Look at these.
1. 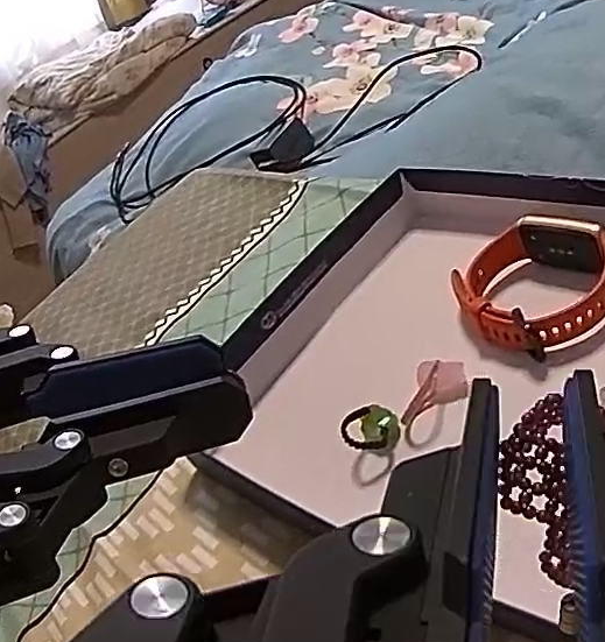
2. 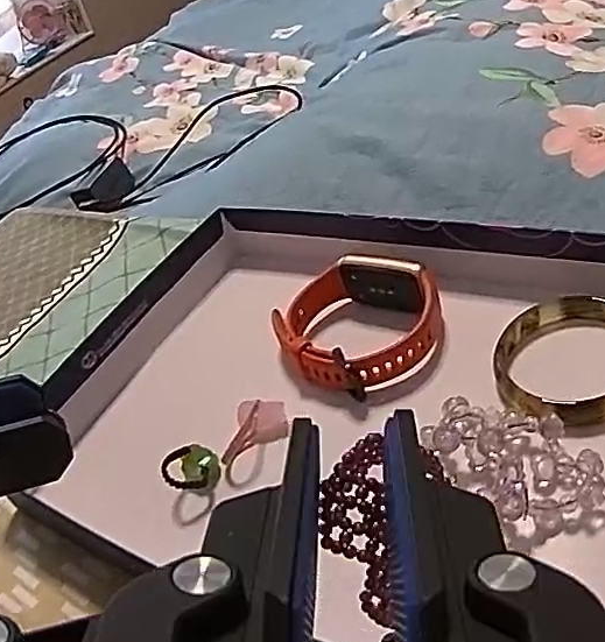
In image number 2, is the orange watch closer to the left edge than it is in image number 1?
yes

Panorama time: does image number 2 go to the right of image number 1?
yes

